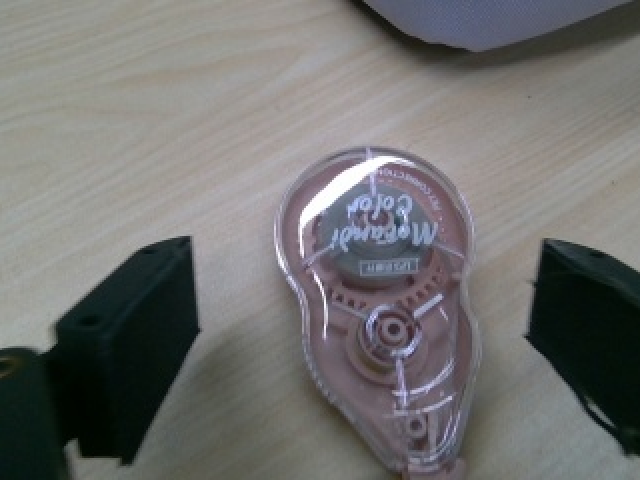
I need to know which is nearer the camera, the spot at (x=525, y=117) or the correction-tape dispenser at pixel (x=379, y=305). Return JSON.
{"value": "correction-tape dispenser at pixel (x=379, y=305)"}
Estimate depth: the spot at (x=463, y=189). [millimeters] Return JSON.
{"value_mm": 133}
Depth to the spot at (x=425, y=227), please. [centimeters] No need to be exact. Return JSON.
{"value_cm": 11}
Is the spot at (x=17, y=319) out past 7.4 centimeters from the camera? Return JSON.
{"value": true}
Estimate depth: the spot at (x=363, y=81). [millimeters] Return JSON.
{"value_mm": 156}
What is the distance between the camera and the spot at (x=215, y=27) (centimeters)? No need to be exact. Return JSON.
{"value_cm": 17}
